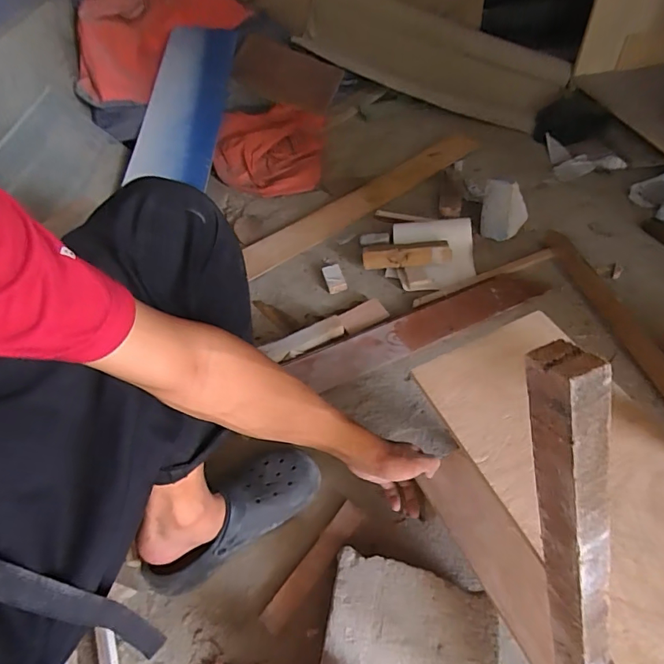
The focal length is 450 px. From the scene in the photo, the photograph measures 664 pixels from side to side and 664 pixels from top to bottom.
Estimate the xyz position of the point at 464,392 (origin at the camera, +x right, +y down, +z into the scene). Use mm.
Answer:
(122, 55, 417)

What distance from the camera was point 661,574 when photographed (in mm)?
318

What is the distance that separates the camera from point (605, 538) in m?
0.23

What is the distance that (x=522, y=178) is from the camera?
1.17 metres

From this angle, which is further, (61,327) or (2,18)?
(2,18)

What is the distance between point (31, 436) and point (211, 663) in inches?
16.36

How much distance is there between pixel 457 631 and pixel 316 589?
0.20 m

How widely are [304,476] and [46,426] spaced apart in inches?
15.01

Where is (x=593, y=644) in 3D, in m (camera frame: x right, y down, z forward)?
(0.158, 0.188, 0.274)

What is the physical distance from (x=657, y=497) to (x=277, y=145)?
119.9 centimetres

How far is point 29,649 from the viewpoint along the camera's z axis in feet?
1.17

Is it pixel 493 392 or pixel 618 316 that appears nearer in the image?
pixel 493 392

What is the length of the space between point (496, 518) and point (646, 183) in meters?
1.04

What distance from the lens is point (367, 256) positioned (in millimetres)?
1000

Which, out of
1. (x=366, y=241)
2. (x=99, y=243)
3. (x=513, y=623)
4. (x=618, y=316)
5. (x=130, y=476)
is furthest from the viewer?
(x=366, y=241)

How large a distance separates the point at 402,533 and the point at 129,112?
1.29 metres

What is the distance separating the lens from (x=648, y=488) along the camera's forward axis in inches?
13.76

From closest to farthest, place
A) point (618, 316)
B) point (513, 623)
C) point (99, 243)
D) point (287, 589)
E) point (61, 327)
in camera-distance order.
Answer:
point (61, 327) → point (99, 243) → point (513, 623) → point (287, 589) → point (618, 316)

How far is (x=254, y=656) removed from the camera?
597 millimetres

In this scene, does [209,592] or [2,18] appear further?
[2,18]

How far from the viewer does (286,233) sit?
111.5 centimetres

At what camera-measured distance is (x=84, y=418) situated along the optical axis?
0.40 m

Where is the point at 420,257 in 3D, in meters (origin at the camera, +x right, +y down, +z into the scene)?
(0.191, -0.164, 0.975)
